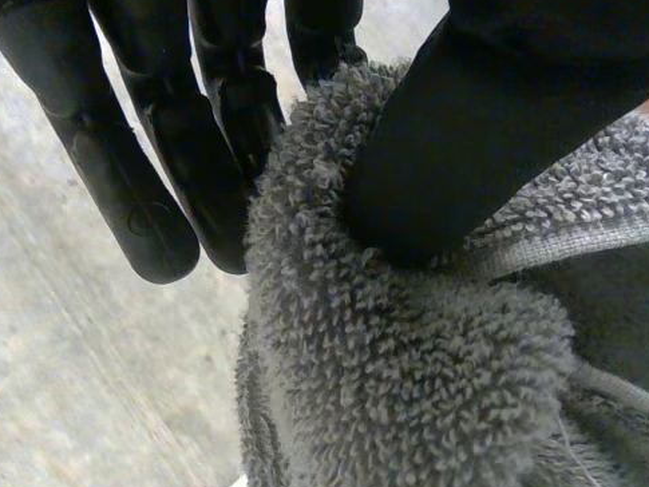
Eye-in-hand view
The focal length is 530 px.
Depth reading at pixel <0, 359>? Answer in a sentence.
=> From the lens, pixel <0, 359> is about 22 in away.
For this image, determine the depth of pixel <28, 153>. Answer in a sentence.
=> By my estimate, pixel <28, 153> is 24 in from the camera.
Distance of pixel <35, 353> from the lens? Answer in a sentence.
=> Measured from the camera, pixel <35, 353> is 22 in away.
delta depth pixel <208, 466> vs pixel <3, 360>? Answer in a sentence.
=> The depth of pixel <208, 466> exceeds that of pixel <3, 360> by 4 in.
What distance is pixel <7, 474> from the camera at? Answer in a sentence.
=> Measured from the camera, pixel <7, 474> is 21 in away.
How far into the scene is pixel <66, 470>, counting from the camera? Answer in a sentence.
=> In this image, the depth of pixel <66, 470> is roughly 22 in.
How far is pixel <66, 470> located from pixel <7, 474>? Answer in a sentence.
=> A string stretched from pixel <66, 470> to pixel <7, 474> would measure 2 in.
